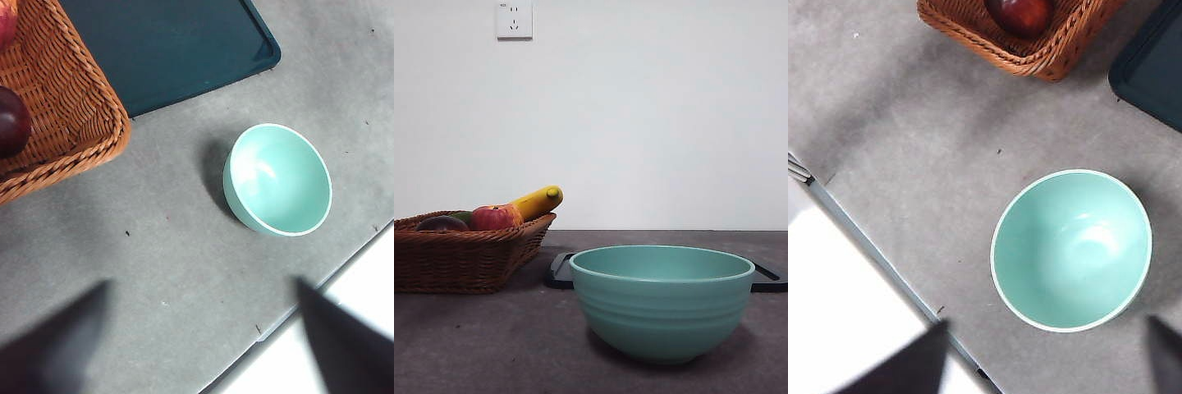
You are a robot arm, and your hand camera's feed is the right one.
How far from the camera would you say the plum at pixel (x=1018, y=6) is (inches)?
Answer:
16.7 inches
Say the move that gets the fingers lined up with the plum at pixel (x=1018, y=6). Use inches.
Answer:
left by 1.0 inches, then up by 4.1 inches
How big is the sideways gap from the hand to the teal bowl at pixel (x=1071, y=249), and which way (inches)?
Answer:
right by 0.8 inches
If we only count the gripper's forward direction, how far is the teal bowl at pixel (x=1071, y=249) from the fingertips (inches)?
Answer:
9.3 inches
